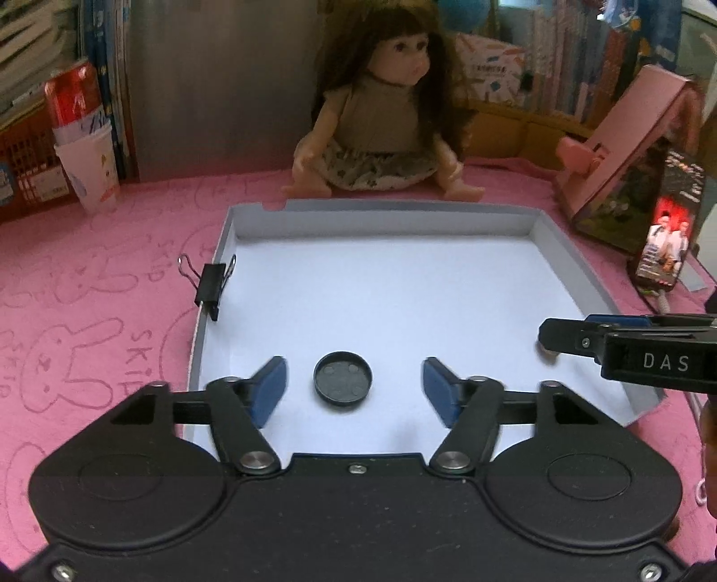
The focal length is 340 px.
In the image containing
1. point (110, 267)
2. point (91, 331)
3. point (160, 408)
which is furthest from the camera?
point (110, 267)

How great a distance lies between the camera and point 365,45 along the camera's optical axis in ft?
0.853

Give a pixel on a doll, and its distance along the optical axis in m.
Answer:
(381, 117), 0.325 m

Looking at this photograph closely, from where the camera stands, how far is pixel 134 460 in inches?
1.97

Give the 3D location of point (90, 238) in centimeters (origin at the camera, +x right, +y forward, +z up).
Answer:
(-28.5, 27.2, 4.7)

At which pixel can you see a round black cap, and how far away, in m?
(343,378), 0.191 m

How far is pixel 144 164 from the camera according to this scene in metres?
0.344

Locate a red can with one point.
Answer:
[72, 96]

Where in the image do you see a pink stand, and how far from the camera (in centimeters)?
(628,134), 26.9 centimeters

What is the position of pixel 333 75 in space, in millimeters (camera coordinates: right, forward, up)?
(-25, 297, 212)

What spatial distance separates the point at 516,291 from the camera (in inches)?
10.41

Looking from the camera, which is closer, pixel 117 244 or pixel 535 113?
pixel 117 244

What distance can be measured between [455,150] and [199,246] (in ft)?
0.977

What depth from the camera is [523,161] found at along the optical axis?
45.7 centimetres

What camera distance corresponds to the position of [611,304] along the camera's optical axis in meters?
0.219

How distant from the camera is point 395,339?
0.221m

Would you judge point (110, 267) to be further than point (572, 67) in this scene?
No

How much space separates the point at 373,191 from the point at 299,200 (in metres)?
0.107

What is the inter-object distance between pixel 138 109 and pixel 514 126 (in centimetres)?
52.4

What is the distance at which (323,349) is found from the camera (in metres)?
0.209

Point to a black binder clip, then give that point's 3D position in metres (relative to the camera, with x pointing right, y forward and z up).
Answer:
(211, 287), at (-0.090, 0.193, -0.003)
